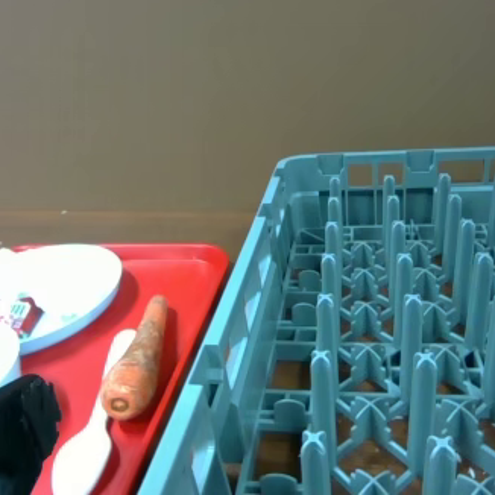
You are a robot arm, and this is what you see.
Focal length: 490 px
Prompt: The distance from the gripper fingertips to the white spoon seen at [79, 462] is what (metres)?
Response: About 0.271 m straight-line.

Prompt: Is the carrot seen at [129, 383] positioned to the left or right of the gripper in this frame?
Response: Easy: left.

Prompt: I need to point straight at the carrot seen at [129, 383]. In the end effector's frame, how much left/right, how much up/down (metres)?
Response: Move 0.105 m left and 0.165 m down.

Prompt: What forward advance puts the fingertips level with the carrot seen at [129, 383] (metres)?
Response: The carrot seen at [129, 383] is 0.181 m ahead.

